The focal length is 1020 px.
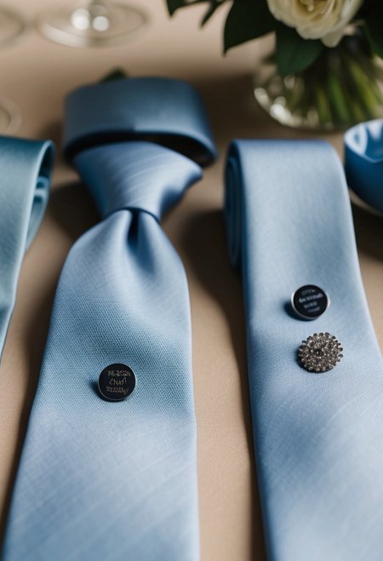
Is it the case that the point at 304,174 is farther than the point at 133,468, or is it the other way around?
the point at 304,174

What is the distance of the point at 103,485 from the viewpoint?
1.87 feet

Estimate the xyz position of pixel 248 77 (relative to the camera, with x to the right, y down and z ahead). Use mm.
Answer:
(56, -199, 1000)

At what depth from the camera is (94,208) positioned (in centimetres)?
82

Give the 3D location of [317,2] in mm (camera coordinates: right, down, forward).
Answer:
(97, -214, 788)

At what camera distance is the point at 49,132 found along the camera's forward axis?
0.91 metres

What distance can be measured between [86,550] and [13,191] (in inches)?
12.9

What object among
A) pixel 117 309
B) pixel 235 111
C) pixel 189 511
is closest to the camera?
pixel 189 511

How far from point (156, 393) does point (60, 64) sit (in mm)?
485

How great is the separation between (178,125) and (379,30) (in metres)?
0.18

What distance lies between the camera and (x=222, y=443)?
0.62 metres

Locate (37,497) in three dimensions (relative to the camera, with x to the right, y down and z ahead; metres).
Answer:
(-0.08, 0.12, 0.56)

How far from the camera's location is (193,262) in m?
0.77

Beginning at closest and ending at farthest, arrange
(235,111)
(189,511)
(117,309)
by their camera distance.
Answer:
(189,511) < (117,309) < (235,111)

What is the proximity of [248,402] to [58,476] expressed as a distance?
0.14 meters

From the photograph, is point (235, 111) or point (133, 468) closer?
point (133, 468)

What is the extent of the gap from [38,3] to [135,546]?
0.74 meters

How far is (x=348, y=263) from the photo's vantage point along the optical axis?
74 cm

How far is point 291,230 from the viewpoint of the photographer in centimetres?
76

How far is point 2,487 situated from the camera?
587 mm

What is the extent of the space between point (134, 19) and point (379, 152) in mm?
362

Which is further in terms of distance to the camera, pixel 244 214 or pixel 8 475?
pixel 244 214

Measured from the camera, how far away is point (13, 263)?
73 centimetres
